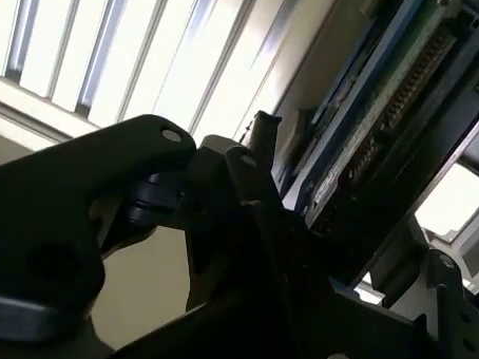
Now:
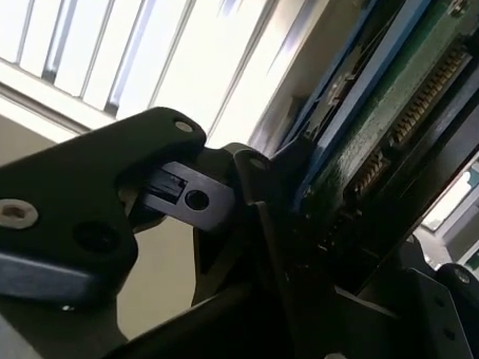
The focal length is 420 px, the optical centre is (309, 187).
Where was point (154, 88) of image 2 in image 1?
[128, 87]
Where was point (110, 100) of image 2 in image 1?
[81, 101]
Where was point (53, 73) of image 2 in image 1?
[18, 72]
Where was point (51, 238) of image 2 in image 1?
on the gripper
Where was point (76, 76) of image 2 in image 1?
[42, 76]
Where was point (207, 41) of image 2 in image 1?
[182, 37]
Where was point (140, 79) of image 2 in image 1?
[112, 78]
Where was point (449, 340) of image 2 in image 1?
on the gripper
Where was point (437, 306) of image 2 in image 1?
on the gripper
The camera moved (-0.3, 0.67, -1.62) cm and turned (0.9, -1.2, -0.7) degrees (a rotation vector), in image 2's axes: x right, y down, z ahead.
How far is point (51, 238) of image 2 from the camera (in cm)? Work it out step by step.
In image 1: it moves with the camera, so can't triangulate
Estimated depth ≈ 6.6 cm
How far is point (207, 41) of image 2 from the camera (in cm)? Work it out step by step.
In image 1: (182, 37)
Lens distortion: small
With the camera's turn undone = (182, 37) rotated by (-0.9, 1.2, 0.7) degrees = (194, 44)
Shift in x = 194 − 207 = -13 px
Pixels from centre = 194 − 309 = -115 px
Depth = (focal length × move right − pixels from centre × move ahead) / shift = (420 × (-0.3) − (-115) × (-1.62)) / (-13) = (-126 − 186.3) / (-13) = -312.3 / (-13) = 24.0 cm
